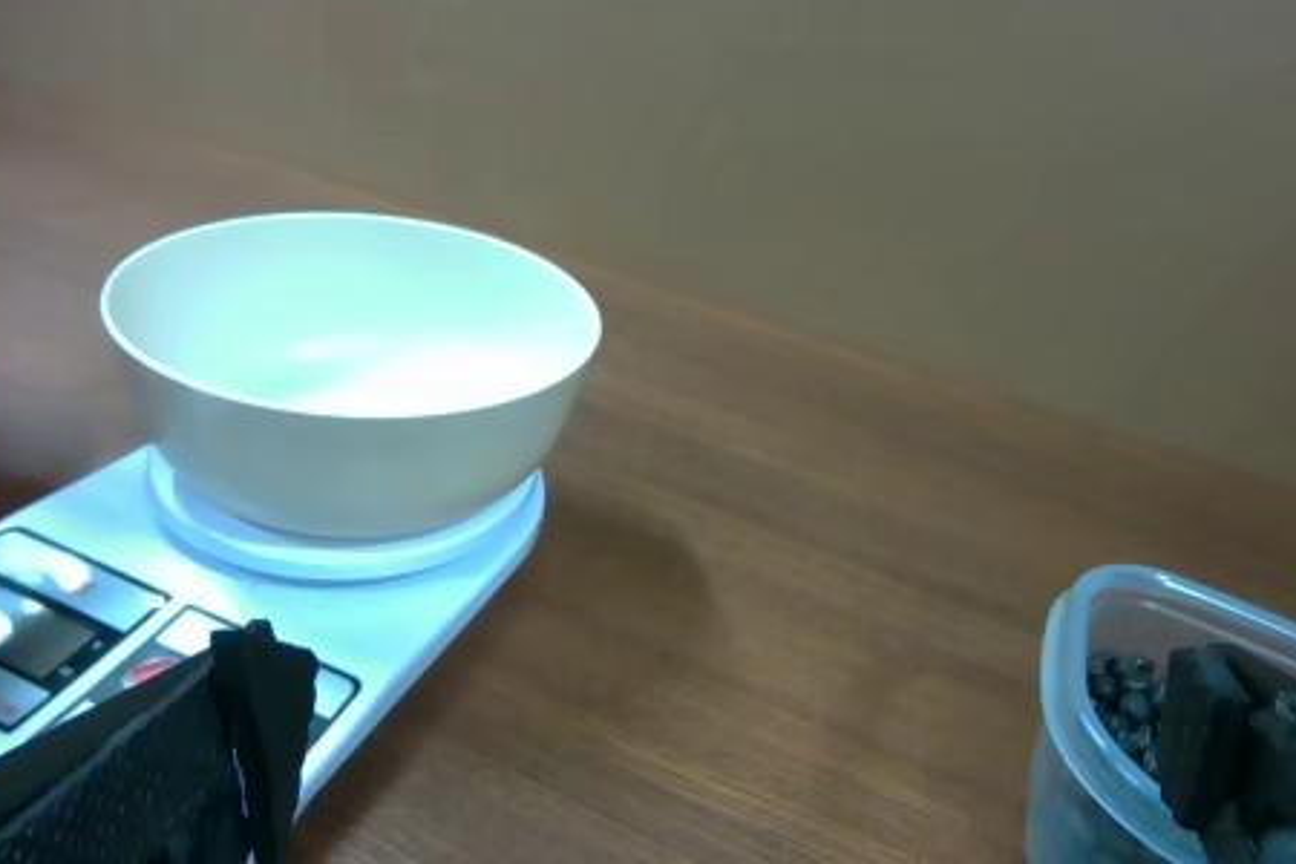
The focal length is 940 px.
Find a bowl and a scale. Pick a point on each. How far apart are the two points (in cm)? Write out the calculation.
Bowl: pixel (358, 347), depth ≈ 40.3 cm
Scale: pixel (84, 594), depth ≈ 29.4 cm
Gap across the image ≈ 8.9 cm
Depth gap = 40.3 − 29.4 = 10.9 cm
Distance = √(gap across the image² + depth gap²) = √(8.9² + 10.9²) = 14.1 cm
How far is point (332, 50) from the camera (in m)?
0.683
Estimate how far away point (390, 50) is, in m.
0.669
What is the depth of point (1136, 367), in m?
0.593
